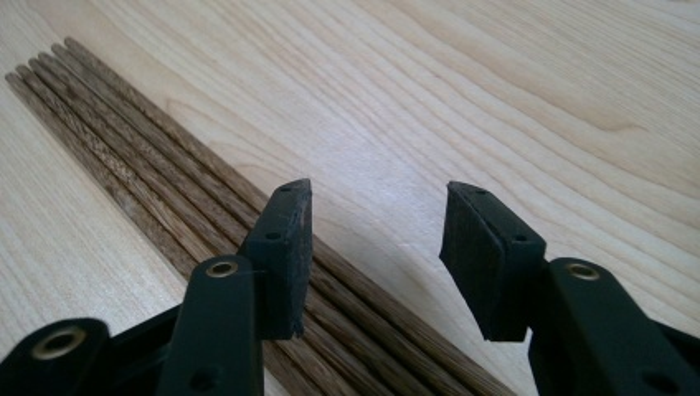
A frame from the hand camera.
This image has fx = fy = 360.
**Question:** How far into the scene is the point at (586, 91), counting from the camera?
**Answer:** around 159 millimetres

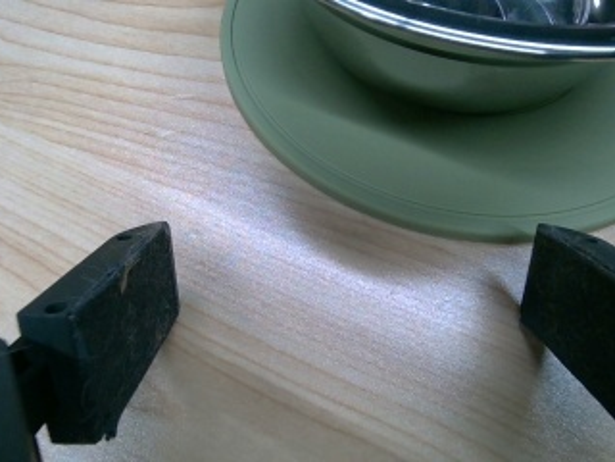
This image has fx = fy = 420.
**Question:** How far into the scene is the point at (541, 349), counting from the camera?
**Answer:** around 96 millimetres

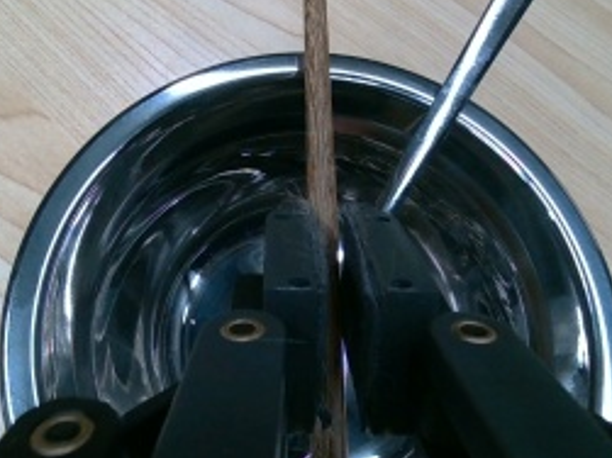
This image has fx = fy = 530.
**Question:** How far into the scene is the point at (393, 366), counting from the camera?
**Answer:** around 79 millimetres

